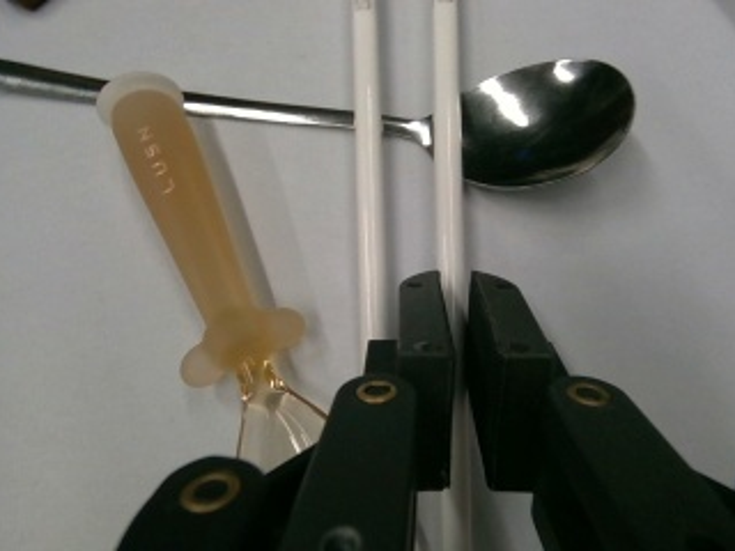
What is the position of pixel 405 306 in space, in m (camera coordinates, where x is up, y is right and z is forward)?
(-0.005, 0.007, 0.085)

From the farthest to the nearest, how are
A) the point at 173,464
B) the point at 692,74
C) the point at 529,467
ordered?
the point at 692,74 > the point at 173,464 > the point at 529,467

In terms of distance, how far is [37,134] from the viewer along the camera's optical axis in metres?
0.149

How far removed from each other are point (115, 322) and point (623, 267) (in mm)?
121

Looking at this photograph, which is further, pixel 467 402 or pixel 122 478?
pixel 122 478

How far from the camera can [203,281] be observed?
0.110 metres

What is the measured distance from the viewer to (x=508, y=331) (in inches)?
2.93

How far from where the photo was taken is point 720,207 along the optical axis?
116 millimetres

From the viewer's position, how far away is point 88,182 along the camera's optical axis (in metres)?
0.140

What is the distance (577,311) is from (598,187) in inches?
1.34

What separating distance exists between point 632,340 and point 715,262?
0.029 m

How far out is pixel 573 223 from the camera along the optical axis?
0.119 metres

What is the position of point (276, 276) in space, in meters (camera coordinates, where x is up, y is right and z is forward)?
(0.000, -0.022, 0.123)

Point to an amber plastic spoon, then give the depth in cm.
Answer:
(194, 230), 11.4 cm

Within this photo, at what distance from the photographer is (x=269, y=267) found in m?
0.124

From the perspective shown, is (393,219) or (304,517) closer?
(304,517)

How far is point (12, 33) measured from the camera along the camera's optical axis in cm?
16.5

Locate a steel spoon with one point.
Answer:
(538, 109)

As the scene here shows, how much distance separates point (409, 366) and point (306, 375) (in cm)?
4.7
